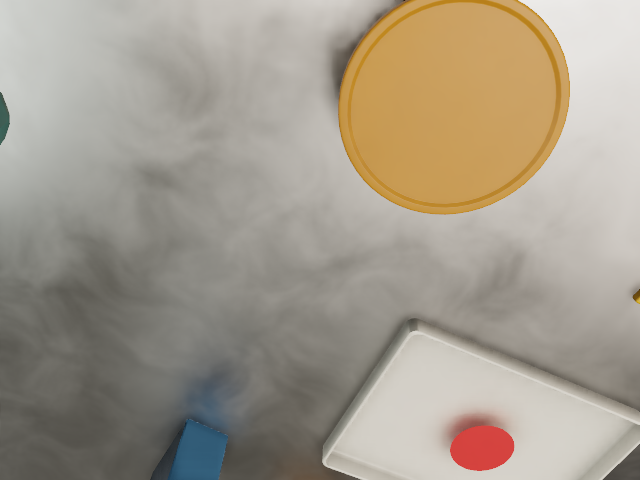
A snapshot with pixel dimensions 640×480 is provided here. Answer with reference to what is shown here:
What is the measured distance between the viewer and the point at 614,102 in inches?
13.93

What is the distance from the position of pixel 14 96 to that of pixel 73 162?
0.174ft

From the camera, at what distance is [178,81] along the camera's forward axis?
0.357 m

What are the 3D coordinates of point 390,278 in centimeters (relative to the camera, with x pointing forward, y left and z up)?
(41.9, -5.2, -2.8)

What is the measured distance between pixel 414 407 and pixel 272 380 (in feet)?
0.393

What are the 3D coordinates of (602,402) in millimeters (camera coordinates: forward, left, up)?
(450, -223, -128)

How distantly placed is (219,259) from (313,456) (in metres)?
0.212

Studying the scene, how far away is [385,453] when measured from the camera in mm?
499

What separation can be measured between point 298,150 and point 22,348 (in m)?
0.283

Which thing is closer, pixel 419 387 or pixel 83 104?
pixel 83 104

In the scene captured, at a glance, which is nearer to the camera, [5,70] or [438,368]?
[5,70]

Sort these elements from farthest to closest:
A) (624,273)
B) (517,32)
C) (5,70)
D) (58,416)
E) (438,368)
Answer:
1. (58,416)
2. (438,368)
3. (624,273)
4. (5,70)
5. (517,32)

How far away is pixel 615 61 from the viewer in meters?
0.343

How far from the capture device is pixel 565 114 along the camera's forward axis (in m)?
0.309

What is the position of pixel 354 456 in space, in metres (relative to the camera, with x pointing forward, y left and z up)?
(0.502, -0.030, -0.190)

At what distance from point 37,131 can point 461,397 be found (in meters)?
0.373

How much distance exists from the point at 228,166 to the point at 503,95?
17.9 centimetres

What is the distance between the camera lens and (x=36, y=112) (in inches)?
14.56

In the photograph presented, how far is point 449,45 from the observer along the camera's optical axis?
296 millimetres

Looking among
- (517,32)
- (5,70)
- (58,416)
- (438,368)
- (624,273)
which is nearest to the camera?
(517,32)

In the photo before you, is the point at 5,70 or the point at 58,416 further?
the point at 58,416

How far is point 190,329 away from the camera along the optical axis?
44.7 centimetres

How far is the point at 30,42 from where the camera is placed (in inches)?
13.75
